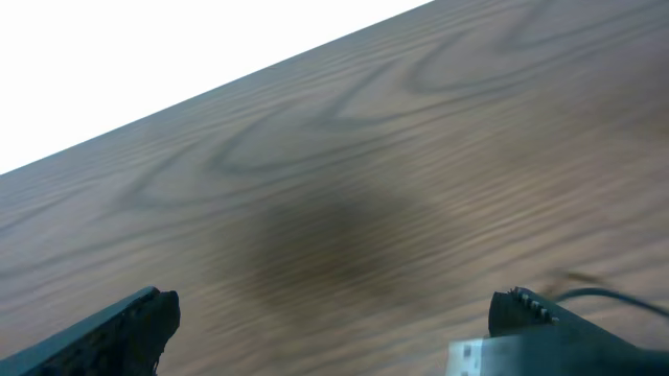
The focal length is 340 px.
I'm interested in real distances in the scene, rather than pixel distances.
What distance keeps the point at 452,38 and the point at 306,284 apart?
29.1 cm

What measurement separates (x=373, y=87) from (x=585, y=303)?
0.811ft

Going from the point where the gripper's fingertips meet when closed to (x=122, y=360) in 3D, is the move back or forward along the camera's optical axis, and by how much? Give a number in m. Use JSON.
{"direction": "back", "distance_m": 0.023}

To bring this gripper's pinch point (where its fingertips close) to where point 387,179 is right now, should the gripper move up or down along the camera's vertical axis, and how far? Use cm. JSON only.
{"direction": "up", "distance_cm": 4.2}

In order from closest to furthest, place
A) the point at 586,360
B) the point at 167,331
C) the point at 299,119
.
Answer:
the point at 586,360 → the point at 167,331 → the point at 299,119

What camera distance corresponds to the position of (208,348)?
240mm

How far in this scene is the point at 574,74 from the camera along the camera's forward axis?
311mm

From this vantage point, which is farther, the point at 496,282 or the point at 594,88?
the point at 594,88

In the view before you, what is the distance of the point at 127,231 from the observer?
29.8 cm

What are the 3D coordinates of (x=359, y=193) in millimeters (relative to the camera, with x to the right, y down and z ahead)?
(18, 4, 283)

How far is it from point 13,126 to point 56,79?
0.071 meters

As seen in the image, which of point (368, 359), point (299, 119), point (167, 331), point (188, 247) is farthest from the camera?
point (299, 119)

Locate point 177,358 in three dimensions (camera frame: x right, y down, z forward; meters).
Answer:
(-0.114, 0.122, 0.240)

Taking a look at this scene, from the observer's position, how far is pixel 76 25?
0.903 ft

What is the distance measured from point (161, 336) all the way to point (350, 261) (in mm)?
179

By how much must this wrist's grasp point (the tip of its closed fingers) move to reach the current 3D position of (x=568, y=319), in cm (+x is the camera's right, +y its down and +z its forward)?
(5.3, -0.4, -2.0)

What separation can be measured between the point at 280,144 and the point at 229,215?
3.19 inches

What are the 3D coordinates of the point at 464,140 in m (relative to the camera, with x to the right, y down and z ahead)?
(0.110, -0.042, 0.293)

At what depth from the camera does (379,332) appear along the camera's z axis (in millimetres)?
230

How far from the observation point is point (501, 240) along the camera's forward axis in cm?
24.7

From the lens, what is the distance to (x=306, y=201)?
28.7 cm

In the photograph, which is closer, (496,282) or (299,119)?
(496,282)

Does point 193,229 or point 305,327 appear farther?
point 193,229

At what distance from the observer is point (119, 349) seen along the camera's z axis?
71mm

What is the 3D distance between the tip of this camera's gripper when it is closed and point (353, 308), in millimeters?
154

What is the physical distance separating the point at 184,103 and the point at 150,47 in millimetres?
68

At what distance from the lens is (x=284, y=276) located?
0.847ft
